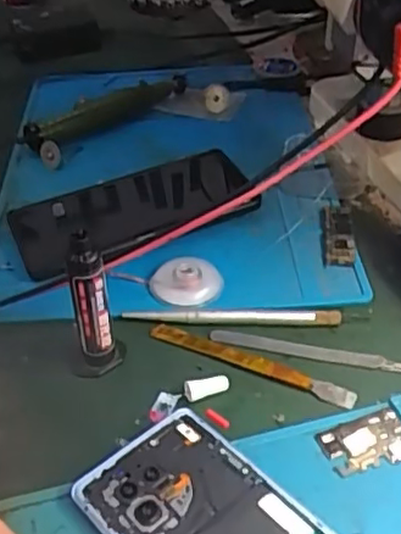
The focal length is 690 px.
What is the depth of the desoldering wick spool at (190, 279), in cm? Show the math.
Edges: (147, 283), (223, 283)
Physical size: about 4.8 cm
Size in pixels = 223 - 147 = 76 px
Depth = focal length * physical size / size in pixels = 690 * 4.8 / 76 = 43.6 cm
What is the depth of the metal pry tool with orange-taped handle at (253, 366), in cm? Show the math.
Edges: (152, 326), (356, 402)
Physical size: about 12.1 cm
Size in pixels = sqrt((356 - 152)^2 + (402 - 326)^2) = 218 px
Depth = focal length * physical size / size in pixels = 690 * 12.1 / 218 = 38.3 cm
